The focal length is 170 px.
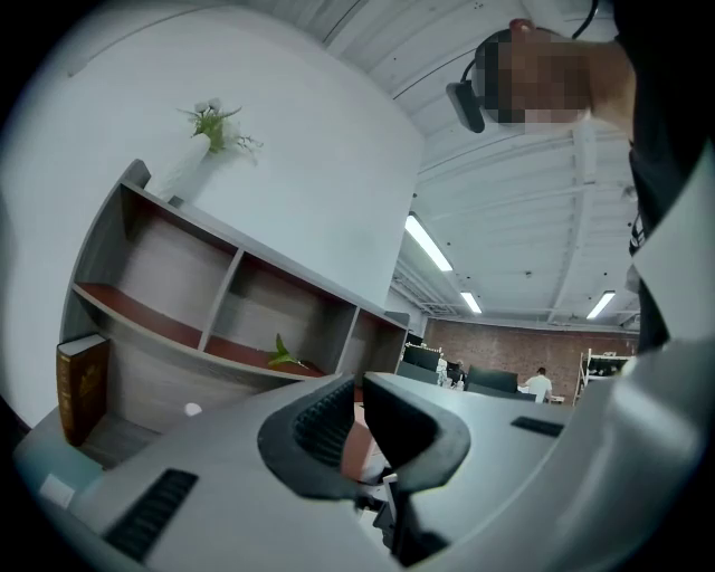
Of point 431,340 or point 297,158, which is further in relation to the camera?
point 431,340

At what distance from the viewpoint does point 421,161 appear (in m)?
1.389

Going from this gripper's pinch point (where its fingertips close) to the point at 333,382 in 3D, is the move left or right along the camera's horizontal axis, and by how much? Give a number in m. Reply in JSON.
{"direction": "left", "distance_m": 0.022}

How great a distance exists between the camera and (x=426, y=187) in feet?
5.424

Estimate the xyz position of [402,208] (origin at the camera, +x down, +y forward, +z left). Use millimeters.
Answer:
(-426, 827, -241)

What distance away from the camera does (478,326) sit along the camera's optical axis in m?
4.155

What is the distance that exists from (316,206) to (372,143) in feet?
1.770

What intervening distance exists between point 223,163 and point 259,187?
130 millimetres

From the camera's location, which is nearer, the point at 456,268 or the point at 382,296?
the point at 382,296

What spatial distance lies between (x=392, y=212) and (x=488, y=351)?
489.2 cm

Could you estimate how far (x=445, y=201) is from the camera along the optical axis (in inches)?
68.01

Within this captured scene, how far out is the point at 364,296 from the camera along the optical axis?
65.2 cm

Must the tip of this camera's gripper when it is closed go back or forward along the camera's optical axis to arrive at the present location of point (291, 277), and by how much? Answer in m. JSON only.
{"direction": "forward", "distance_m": 0.267}

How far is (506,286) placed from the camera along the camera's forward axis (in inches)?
104.49

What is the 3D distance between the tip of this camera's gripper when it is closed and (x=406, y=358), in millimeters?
2742

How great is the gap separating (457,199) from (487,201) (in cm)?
34.1

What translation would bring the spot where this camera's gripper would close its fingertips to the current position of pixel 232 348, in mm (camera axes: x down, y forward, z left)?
(85, 216, 295)

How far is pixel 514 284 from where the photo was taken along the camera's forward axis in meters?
2.484

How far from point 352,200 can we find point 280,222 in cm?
30.5

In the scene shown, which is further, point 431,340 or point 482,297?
point 431,340

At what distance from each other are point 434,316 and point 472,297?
2500 mm

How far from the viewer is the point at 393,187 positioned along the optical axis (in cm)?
78.6

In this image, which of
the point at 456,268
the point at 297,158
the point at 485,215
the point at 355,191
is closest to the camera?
the point at 297,158

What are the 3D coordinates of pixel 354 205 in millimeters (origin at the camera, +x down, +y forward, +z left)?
(-331, 625, 10)

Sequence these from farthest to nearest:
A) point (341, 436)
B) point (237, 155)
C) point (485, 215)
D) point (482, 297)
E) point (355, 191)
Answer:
point (482, 297) → point (485, 215) → point (355, 191) → point (237, 155) → point (341, 436)

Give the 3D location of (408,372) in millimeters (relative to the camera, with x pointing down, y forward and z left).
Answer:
(1287, 2352, -778)

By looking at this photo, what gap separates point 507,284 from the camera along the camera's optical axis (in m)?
2.579
